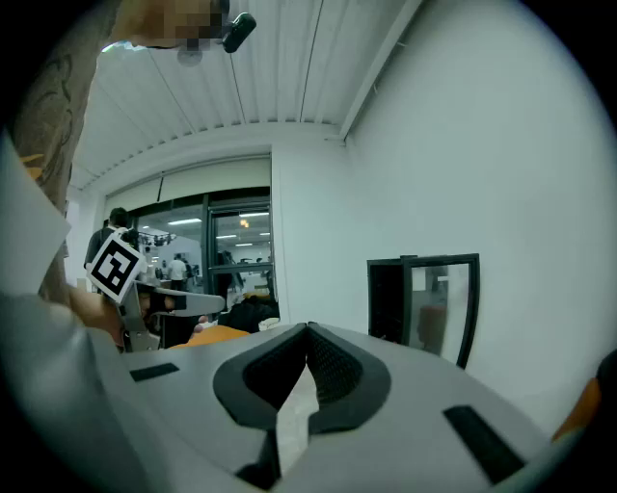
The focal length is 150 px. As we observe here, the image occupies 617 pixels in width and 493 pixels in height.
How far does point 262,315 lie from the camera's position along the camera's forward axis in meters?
1.451

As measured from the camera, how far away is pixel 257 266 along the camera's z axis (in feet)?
5.208

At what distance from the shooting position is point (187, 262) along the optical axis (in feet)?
5.161

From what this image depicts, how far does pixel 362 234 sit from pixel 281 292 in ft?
3.718

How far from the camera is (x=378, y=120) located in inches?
45.58

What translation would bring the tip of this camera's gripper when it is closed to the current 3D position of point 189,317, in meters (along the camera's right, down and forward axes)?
(-0.173, 0.052, 0.065)

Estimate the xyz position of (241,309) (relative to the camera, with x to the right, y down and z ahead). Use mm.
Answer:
(-724, 665, 1423)

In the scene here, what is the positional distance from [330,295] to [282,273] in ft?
1.840

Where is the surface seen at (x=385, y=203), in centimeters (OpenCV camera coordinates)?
(74.3, -43.2, 129.4)

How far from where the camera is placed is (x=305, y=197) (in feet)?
5.289

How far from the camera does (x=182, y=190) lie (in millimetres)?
1567

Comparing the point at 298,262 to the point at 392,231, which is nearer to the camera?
the point at 392,231

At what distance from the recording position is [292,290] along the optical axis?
1480mm

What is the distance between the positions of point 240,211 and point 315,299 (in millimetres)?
1420

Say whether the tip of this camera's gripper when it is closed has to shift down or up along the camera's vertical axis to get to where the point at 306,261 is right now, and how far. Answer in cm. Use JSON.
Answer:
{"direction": "down", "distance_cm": 9.1}

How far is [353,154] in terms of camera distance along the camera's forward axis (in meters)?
1.694

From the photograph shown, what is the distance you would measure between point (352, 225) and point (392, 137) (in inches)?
40.08

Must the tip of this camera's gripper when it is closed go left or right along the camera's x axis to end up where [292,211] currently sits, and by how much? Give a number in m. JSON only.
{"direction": "left", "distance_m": 0.171}

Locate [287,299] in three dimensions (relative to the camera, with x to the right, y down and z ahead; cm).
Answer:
(-21.8, 54.2, 145.9)

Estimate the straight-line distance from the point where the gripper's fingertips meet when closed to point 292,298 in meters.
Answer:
1.454

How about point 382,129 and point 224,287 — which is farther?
point 224,287

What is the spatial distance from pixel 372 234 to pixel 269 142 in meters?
1.718

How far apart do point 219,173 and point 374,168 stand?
76.09 inches

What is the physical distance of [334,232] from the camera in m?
1.623
